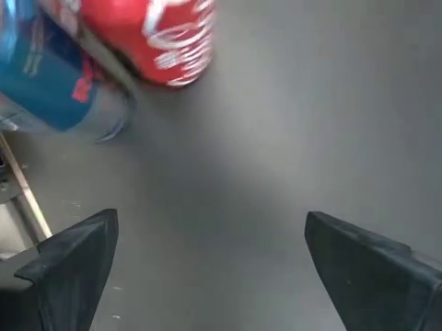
How far should the end effector advance along its axis to be level with the red can at column 175, row 38?
A: 1.0 inches
B: 1.5 inches
Answer: B
How far laterally do the gripper fingers have to travel to be aligned with the blue can at column 9, row 64?
A: 2.5 inches left
B: 2.5 inches right
Answer: A
Before grasping the red can at column 175, row 38, should you move the gripper right?
A: No
B: Yes
Answer: A
Checking: how far is the blue can at column 9, row 64 from my camera right now?
A: 5.7 inches
B: 3.5 inches
C: 2.1 inches
D: 9.2 inches
Answer: B
